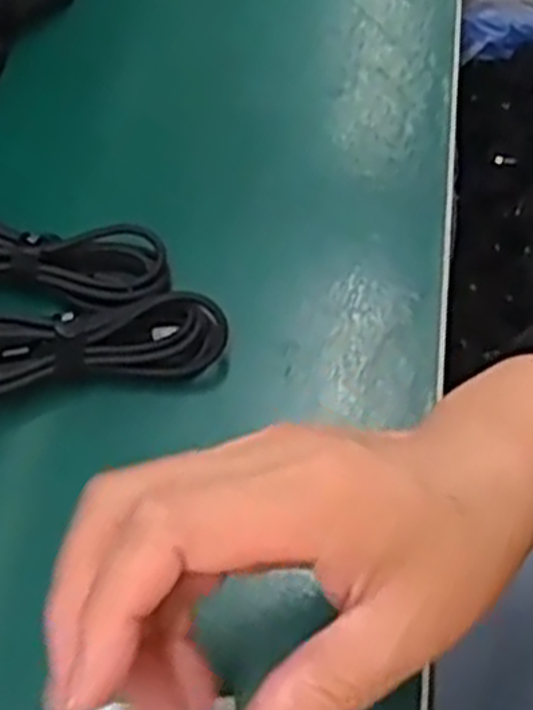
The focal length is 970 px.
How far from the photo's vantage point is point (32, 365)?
404mm

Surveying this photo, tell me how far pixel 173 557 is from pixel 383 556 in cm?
5.2

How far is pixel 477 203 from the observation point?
3.628 feet

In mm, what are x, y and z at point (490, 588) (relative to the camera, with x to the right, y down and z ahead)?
(60, 61, 272)

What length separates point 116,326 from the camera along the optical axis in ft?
1.34

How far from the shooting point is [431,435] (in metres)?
0.29

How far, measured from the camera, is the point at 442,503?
0.27m

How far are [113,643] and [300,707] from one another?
4.7 cm

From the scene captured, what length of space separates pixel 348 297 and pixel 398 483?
17.4 cm

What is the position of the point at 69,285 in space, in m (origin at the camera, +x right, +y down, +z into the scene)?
(-0.085, -0.031, 0.421)

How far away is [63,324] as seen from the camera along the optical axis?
406 millimetres

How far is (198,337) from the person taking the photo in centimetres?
40.9

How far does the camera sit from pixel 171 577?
0.24 m

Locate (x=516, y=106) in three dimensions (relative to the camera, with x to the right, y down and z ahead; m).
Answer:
(0.296, -0.293, 1.100)

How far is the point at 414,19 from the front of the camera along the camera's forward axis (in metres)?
0.48
